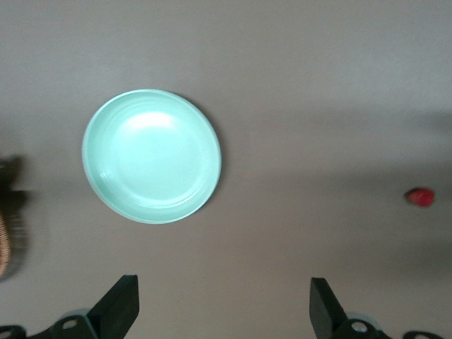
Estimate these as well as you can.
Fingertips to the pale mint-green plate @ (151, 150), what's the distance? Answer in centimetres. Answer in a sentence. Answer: The pale mint-green plate @ (151, 150) is located 32.6 cm from the end effector's fingertips.
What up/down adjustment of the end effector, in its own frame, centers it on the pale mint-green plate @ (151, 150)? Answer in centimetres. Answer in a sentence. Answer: The gripper's vertical error to the pale mint-green plate @ (151, 150), expressed in its own frame, is 8.7 cm up.
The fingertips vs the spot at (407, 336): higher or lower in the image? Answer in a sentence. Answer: The fingertips are higher in the image.
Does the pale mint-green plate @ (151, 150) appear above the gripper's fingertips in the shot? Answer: Yes.
